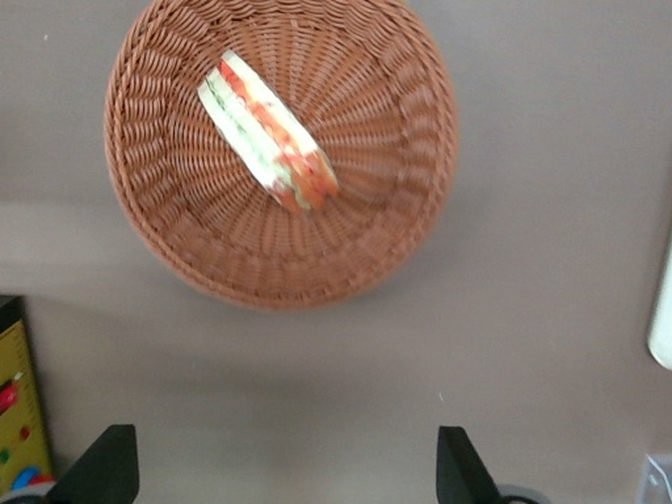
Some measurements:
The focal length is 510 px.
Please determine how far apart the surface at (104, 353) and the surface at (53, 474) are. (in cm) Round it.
about 17 cm
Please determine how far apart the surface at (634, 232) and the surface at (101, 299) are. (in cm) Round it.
about 55 cm
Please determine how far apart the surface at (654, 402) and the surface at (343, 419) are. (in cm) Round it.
about 35 cm
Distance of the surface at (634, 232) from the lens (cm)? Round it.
about 51 cm
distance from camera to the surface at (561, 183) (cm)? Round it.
about 49 cm
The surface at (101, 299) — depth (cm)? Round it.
about 52 cm
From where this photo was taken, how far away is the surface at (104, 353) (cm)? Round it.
about 54 cm
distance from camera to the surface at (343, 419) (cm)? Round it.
about 57 cm
